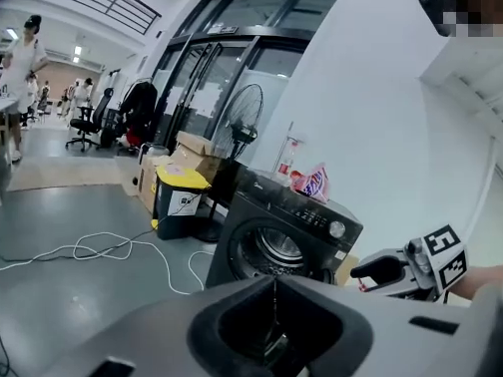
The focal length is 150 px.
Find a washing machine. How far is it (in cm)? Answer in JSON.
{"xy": [282, 244], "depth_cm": 119.0}
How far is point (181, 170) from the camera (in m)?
1.13
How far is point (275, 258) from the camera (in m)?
1.13
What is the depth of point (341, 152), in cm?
122.9
